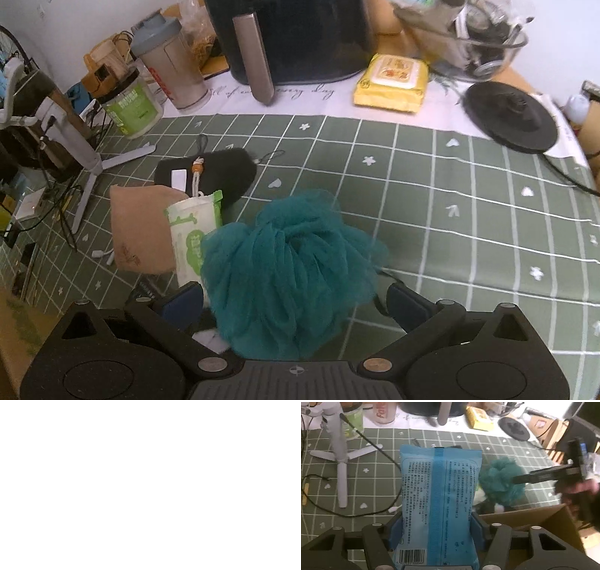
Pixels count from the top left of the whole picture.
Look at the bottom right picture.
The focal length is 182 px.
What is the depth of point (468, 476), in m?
0.138
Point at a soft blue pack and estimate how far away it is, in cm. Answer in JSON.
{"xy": [439, 497], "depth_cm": 13.3}
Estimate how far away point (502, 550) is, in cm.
7.3
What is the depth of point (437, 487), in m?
0.135
